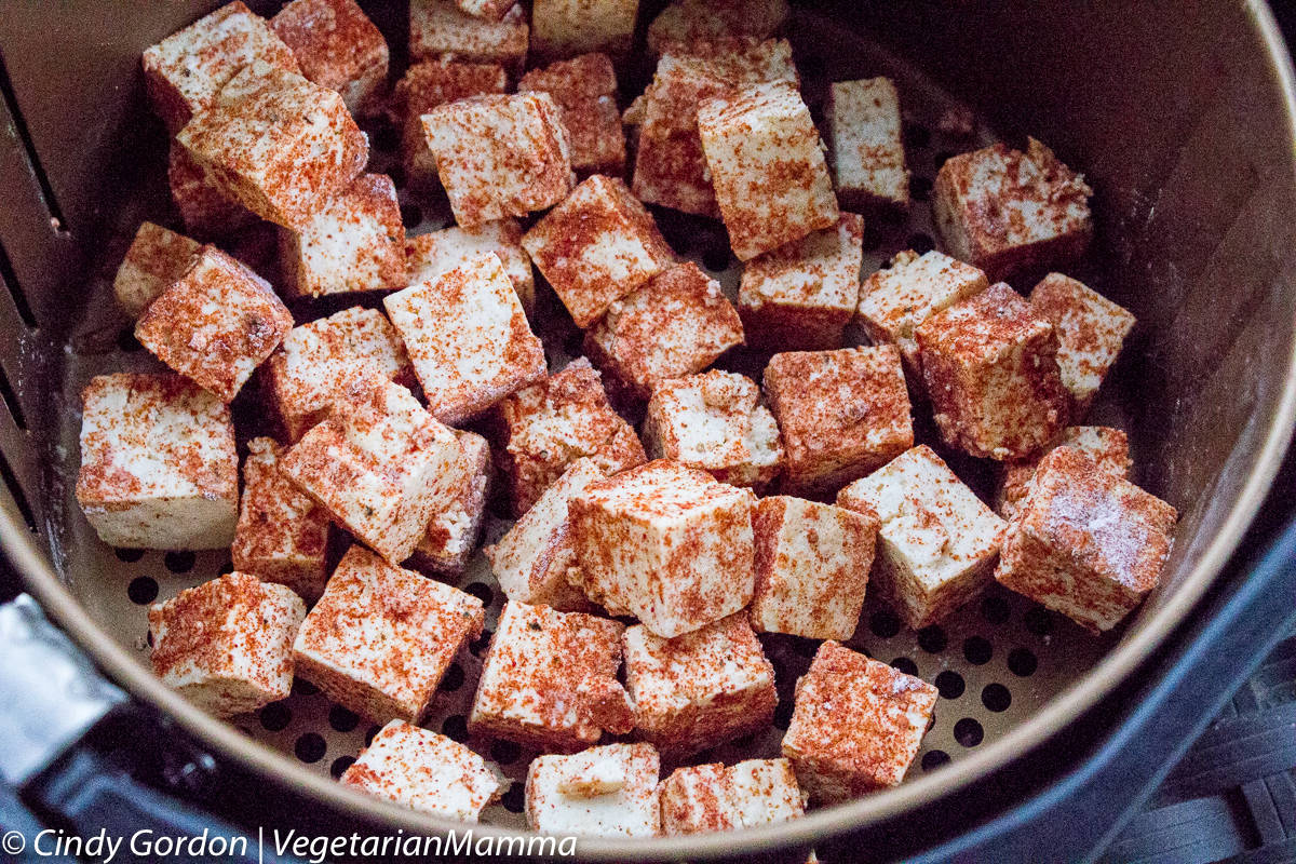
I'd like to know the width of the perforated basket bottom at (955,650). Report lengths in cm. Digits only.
18.1
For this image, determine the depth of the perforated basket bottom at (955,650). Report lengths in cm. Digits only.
31.2
